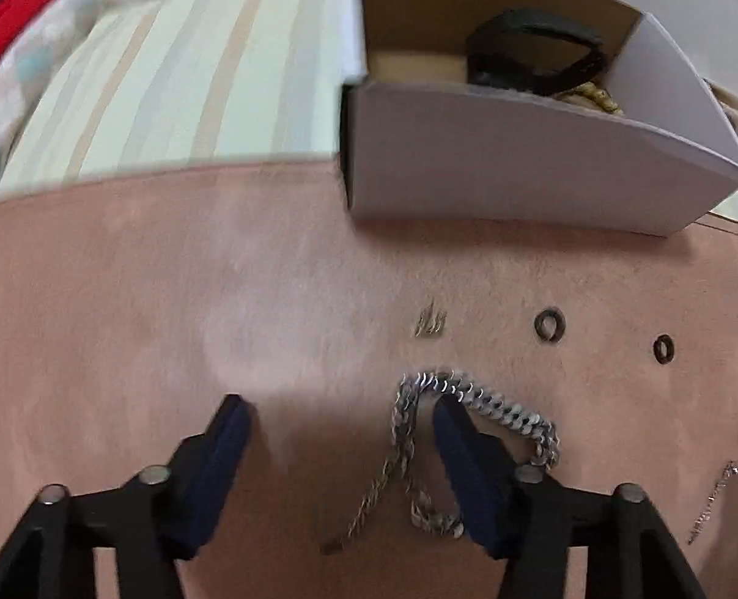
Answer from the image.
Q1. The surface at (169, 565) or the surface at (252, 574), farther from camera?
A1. surface at (252, 574)

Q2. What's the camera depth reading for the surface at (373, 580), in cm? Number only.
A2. 10.9

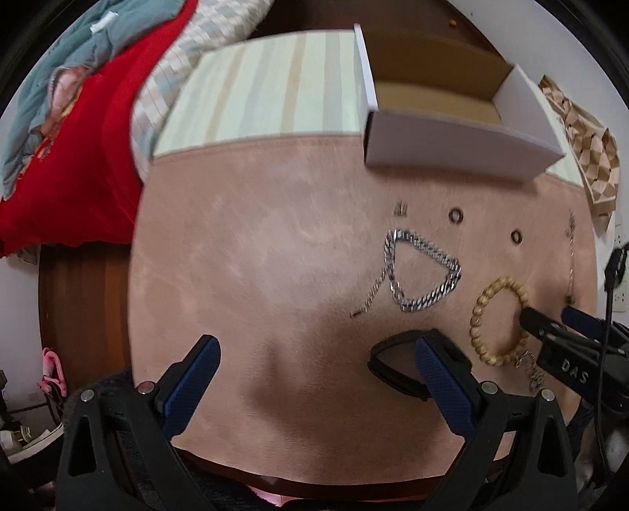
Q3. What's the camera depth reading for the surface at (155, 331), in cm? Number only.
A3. 18.6

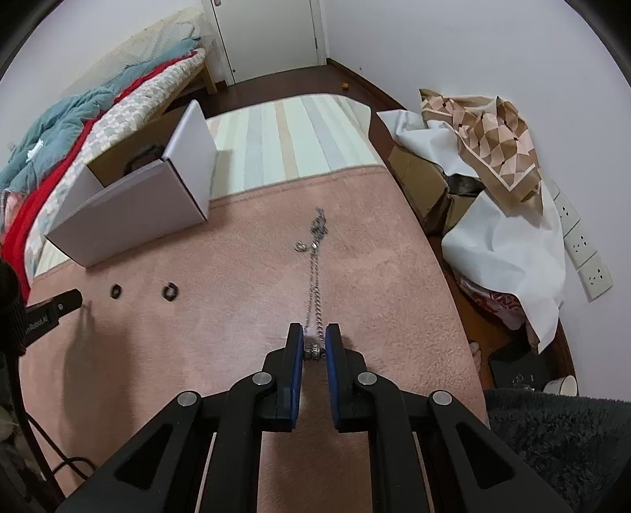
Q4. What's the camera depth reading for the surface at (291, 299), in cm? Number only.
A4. 15.2

